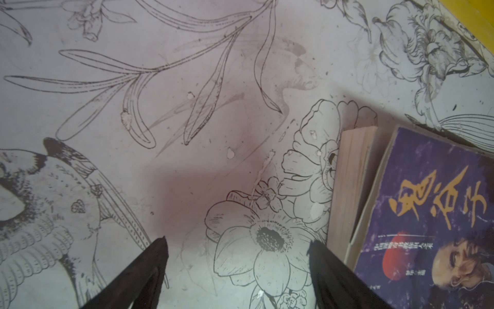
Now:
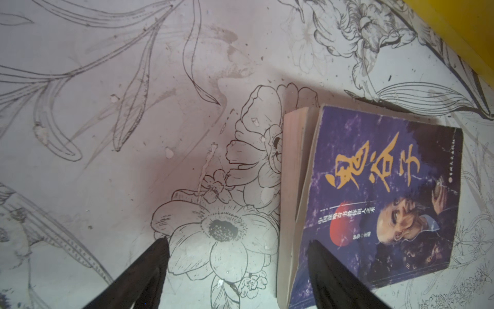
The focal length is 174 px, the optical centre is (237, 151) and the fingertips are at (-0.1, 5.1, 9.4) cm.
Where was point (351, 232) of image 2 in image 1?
[404, 266]
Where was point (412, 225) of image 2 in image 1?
[472, 273]
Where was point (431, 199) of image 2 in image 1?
out of view
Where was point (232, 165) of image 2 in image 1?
[286, 175]
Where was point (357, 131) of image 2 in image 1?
[426, 158]
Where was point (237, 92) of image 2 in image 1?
[299, 103]
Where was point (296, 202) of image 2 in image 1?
[353, 222]
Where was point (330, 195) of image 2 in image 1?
[390, 221]
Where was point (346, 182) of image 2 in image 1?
[407, 211]
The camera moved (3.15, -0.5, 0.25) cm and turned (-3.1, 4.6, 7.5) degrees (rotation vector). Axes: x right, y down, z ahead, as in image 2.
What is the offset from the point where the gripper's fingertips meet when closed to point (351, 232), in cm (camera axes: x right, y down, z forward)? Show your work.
In image 1: (404, 266)
Lens distortion: small
Corrected for the turn = (404, 266) rotated by (3.1, -4.6, -7.5) degrees = (386, 226)
Disparity in x = 386 − 351 = 35 px
Pixels from centre = 386 − 237 = 149 px
Depth = (focal length × move right − pixels from centre × move ahead) / disparity = (174 × 3.15 − 149 × 0.25) / 35 = (548.1 − 37.25) / 35 = 510.85 / 35 = 14.6 cm
Right of the camera ≈ 9.6 cm
Down from the camera ≈ 6.4 cm
From the fingertips = (right, down, depth) − fingertips = (9.6, 6.4, 14.6) − (-0.1, 5.1, 9.4) = (9.7, 1.3, 5.2) cm
Would closing now pinch that exact spot? no
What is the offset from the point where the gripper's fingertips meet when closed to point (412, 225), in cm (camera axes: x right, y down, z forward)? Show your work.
In image 1: (472, 273)
Lens distortion: small
Corrected for the turn = (472, 273) rotated by (3.1, -4.6, -7.5) degrees = (442, 222)
Disparity in x = 442 − 412 = 30 px
Pixels from centre = 442 − 237 = 205 px
Depth = (focal length × move right − pixels from centre × move ahead) / disparity = (174 × 3.15 − 205 × 0.25) / 30 = (548.1 − 51.25) / 30 = 496.85 / 30 = 16.6 cm
Right of the camera ≈ 16.7 cm
Down from the camera ≈ 6.7 cm
From the fingertips = (right, down, depth) − fingertips = (16.7, 6.7, 16.6) − (-0.1, 5.1, 9.4) = (16.8, 1.6, 7.2) cm
Would closing now pinch that exact spot? no
